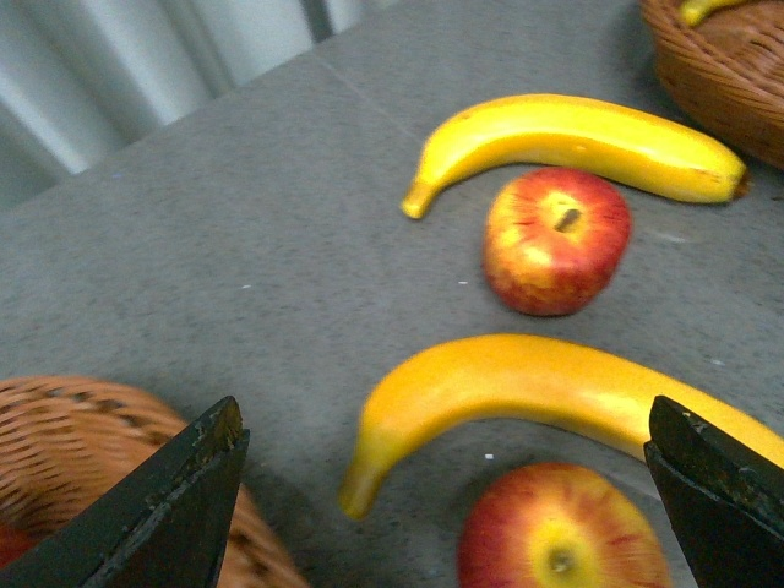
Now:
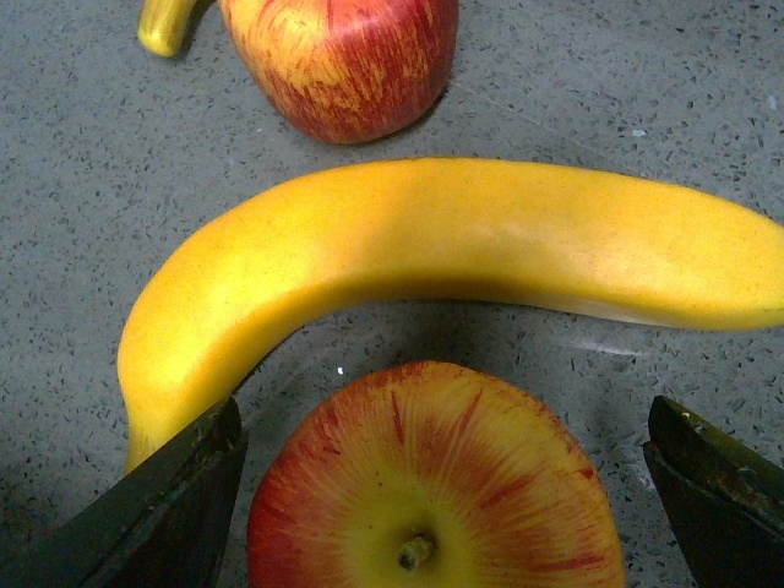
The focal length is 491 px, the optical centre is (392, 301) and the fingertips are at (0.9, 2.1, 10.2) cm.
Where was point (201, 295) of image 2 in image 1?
[435, 384]
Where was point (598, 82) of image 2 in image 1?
[697, 321]
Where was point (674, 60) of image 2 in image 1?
[750, 322]
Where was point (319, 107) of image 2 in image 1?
[523, 294]
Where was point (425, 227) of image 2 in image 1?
[580, 387]
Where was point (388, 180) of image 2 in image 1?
[563, 353]
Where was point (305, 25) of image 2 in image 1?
[540, 257]
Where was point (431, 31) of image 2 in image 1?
[606, 276]
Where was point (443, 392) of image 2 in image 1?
[592, 483]
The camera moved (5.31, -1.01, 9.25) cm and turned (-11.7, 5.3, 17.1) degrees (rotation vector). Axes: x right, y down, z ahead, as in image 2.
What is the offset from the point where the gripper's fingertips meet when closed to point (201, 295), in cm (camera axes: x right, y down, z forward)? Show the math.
Match in image 1: (435, 384)
Lens distortion: small
Without the rotation = (435, 384) rotated by (11.7, -5.3, -17.1) degrees = (397, 275)
Parallax in x = 397 - 201 = 196 px
Pixels from centre = 397 - 392 = 5 px
Depth = (focal length · move right - pixels from centre · move ahead) / parallax = (491 · 5.31 - 5 · 9.25) / 196 = (2607.21 - 46.25) / 196 = 2560.96 / 196 = 13.1 cm
Right of the camera = (x - centre x) · depth / focal length = (201 - 392) · 13.1 / 491 = -5.1 cm
Down from the camera = (y - centre y) · depth / focal length = (295 - 301) · 13.1 / 491 = -0.2 cm
From the fingertips = (right, down, depth) - fingertips = (-5.1, -0.2, 13.1) - (0.9, 2.1, 10.2) = (-6.0, -2.3, 2.9) cm
Would the fingertips close on that exact spot? no
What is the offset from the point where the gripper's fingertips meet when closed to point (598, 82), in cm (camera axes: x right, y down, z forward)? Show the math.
Match in image 1: (697, 321)
Lens distortion: small
Without the rotation = (697, 321) rotated by (11.7, -5.3, -17.1) degrees = (624, 140)
Parallax in y = 140 - 82 = 58 px
Pixels from centre = 140 - 301 = -161 px
Depth = (focal length · move down - pixels from centre · move ahead) / parallax = (491 · (-1.01) - (-161) · 9.25) / 58 = (-495.91 - (-1489.25)) / 58 = 993.34 / 58 = 17.1 cm
Right of the camera = (x - centre x) · depth / focal length = (598 - 392) · 17.1 / 491 = 7.2 cm
Down from the camera = (y - centre y) · depth / focal length = (82 - 301) · 17.1 / 491 = -7.6 cm
From the fingertips = (right, down, depth) - fingertips = (7.2, -7.6, 17.1) - (0.9, 2.1, 10.2) = (6.3, -9.7, 6.9) cm
Would the fingertips close on that exact spot? no
